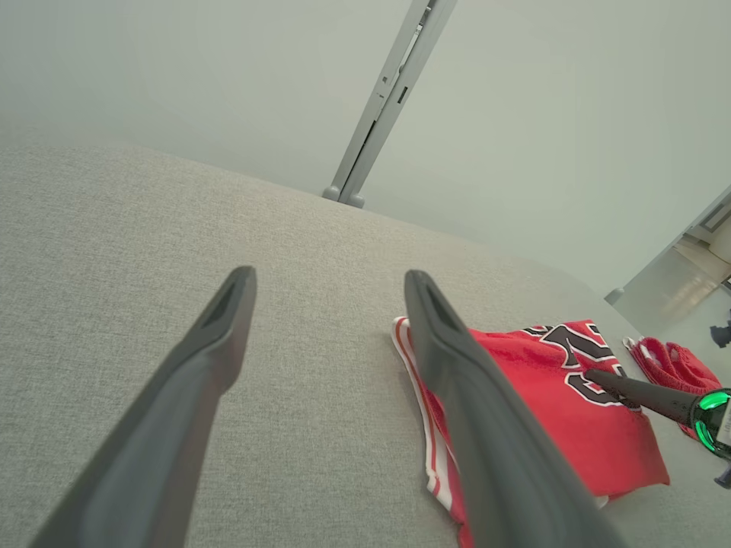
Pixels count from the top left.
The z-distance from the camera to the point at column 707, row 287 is 3.264 m.
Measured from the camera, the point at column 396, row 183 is 0.921 m away.
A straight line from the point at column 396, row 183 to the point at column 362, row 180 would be 0.086 m long.
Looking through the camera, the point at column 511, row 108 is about 0.856 m away.
